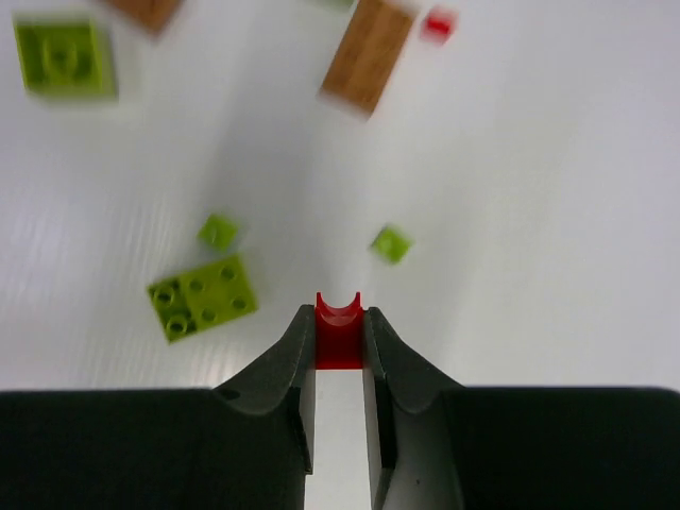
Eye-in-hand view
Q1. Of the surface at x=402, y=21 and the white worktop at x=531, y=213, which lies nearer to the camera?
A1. The surface at x=402, y=21

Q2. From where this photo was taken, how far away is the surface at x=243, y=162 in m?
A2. 0.224 m

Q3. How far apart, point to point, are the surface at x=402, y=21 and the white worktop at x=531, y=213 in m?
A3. 0.138 m

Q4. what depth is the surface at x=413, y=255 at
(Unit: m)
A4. 0.249 m

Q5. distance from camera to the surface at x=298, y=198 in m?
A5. 0.232 m

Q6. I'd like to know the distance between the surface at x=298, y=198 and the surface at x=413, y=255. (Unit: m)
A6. 0.076 m

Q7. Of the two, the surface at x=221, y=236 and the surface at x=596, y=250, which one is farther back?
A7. The surface at x=596, y=250

